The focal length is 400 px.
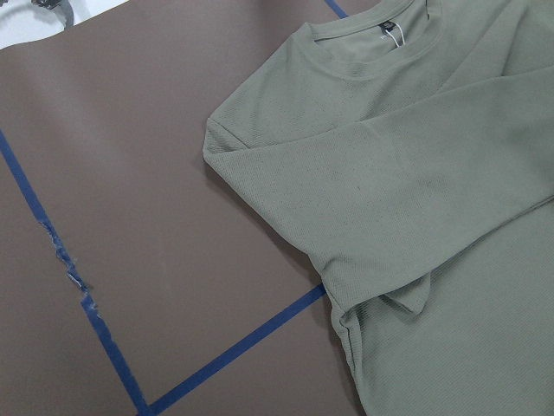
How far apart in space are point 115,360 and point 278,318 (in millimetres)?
143

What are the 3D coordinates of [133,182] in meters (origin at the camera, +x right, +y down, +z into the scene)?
(-0.142, -0.028, 0.398)

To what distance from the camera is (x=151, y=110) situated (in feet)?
1.399

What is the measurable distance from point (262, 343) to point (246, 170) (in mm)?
166

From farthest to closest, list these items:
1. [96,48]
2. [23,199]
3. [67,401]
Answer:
1. [96,48]
2. [23,199]
3. [67,401]

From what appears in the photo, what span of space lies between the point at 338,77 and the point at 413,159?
125 millimetres

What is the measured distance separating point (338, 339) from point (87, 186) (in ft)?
0.915

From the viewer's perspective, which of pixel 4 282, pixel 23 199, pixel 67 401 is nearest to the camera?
pixel 67 401

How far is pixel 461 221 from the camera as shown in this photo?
1.282ft

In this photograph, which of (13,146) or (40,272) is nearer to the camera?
(40,272)

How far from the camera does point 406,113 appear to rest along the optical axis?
0.435 m

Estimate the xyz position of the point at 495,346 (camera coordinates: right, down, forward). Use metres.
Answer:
(0.194, 0.121, 0.357)

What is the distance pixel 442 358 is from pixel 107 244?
0.319 m

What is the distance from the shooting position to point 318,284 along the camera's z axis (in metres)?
0.373

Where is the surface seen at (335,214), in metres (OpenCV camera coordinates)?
(0.056, 0.004, 0.391)

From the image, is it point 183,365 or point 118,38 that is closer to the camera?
point 183,365

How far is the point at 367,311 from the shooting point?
36.3 cm

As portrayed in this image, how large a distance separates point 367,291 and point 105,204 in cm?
25.8

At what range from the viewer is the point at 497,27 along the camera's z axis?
1.547 ft

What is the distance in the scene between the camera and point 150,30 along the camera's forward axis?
462 millimetres

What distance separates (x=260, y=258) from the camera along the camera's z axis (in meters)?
0.378

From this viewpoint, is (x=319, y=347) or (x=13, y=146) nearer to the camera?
(x=319, y=347)

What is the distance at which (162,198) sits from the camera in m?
0.394
